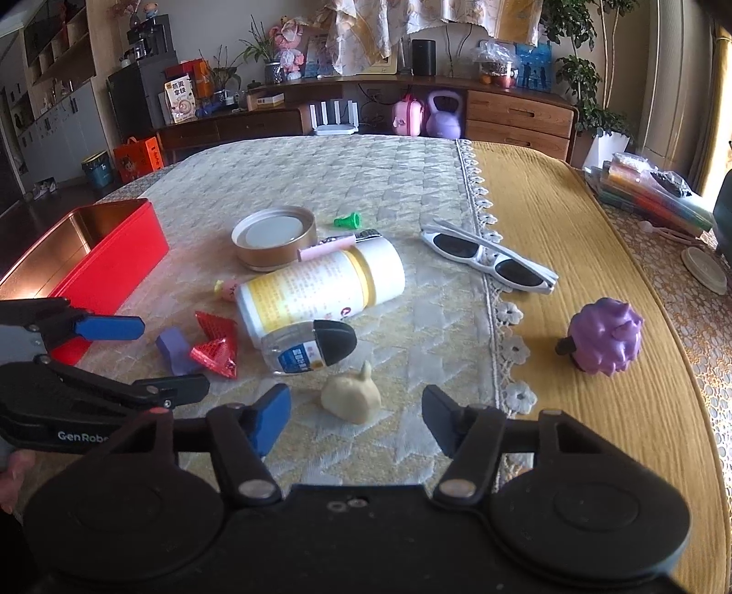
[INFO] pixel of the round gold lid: (274, 238)
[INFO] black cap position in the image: (336, 342)
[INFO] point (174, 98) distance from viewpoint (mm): 1680
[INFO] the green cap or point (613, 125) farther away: point (613, 125)
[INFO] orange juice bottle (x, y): Not in frame
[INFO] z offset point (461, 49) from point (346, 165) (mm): 890
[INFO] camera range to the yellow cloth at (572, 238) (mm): 302
